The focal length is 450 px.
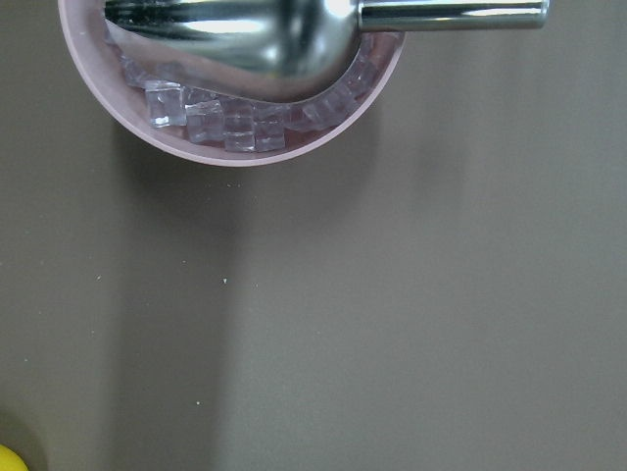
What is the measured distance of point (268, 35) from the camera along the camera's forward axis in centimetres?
24.7

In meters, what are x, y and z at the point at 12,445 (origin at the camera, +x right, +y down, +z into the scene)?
(-0.240, 0.168, 0.357)

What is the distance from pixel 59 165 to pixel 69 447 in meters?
0.223

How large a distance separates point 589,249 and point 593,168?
0.064 m

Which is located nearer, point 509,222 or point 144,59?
point 144,59

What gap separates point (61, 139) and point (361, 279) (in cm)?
25.7

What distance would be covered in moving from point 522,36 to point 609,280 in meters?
0.204

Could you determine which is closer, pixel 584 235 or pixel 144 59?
pixel 144 59

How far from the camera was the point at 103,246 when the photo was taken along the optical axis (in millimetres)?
353

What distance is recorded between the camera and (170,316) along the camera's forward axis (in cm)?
35.5

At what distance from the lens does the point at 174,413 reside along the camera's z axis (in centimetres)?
35.8

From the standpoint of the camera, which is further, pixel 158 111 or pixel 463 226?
pixel 463 226

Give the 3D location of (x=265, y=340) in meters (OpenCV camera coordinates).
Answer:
(-0.039, 0.084, 0.357)

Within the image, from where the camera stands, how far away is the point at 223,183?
35.3 centimetres

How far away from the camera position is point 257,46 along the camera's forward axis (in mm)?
250

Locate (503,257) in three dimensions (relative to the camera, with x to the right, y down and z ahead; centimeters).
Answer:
(14.8, 1.9, 35.7)

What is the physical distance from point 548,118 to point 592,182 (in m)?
0.061

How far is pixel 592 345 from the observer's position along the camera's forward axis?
1.181 feet

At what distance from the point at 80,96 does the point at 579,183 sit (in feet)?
1.296

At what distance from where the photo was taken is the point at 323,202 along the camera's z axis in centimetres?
35.4

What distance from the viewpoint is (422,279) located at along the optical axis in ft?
1.171
